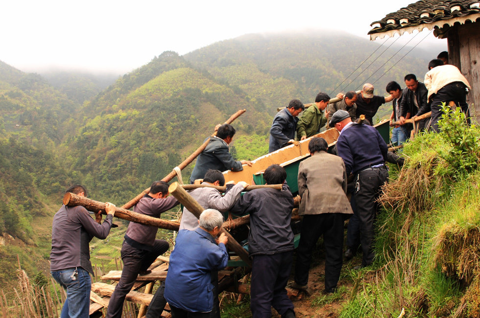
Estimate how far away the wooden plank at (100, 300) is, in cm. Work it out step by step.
Edge pixels: (90, 294), (107, 306)
Physical size ≈ 29.6 cm
Size in pixels = √((107 - 90)² + (306 - 294)²) = 21 px
Focal length ≈ 380 px
Depth = focal length × physical size / size in pixels = 380 × 29.6 / 21 = 535.6 cm
